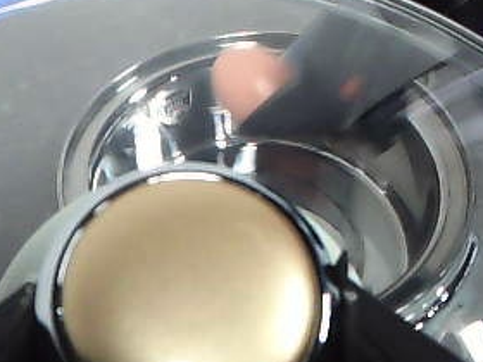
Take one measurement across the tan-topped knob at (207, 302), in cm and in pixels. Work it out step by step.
Actual size ≈ 3.5 cm
Edges: (62, 302), (319, 302)
Apparent size = 319 - 62 = 257 px
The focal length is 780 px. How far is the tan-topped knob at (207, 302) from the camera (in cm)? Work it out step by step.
Distance from the camera = focal length · actual size / apparent size = 780 · 3.5 / 257 = 10.6 cm
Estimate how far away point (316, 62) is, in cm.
22.4
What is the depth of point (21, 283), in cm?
12.9
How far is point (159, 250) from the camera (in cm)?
10.9
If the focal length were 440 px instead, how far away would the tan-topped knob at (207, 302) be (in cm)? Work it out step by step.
Distance from the camera = focal length · actual size / apparent size = 440 · 3.5 / 257 = 6.0 cm
